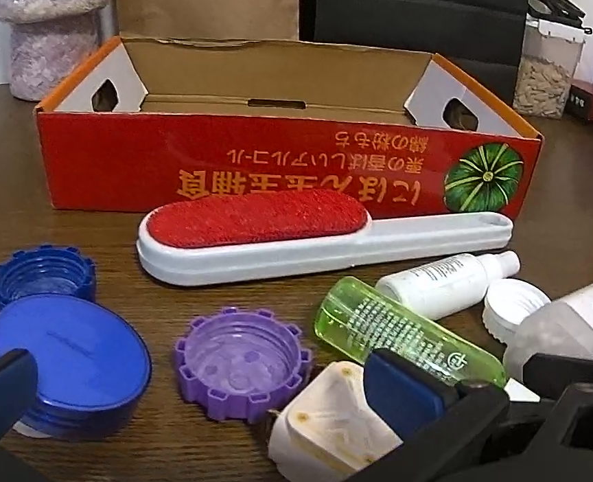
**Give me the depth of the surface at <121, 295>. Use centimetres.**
25.5 cm

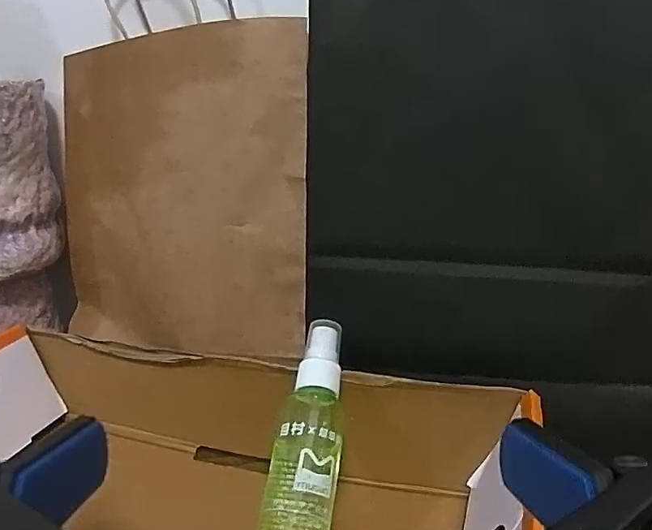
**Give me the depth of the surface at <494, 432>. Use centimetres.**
30.1 cm

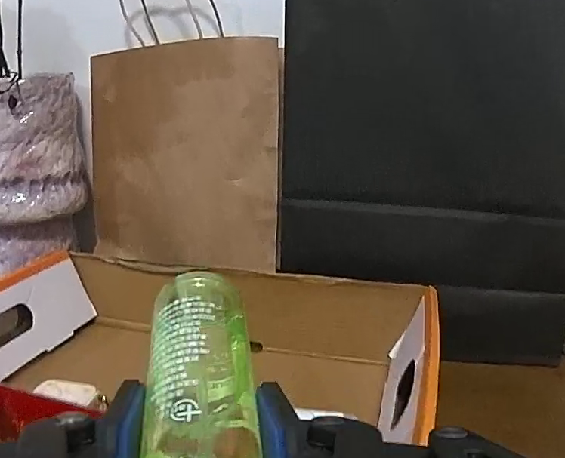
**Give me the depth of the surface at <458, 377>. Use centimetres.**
43.0 cm

